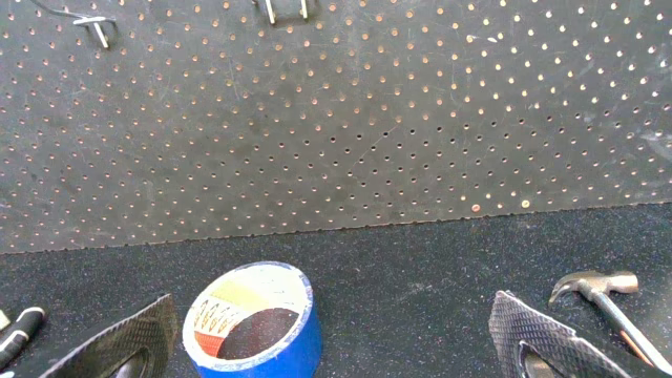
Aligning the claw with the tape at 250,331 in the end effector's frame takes 2.7 inches to the left and 6.1 inches down.
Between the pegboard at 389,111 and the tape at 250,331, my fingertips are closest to the tape.
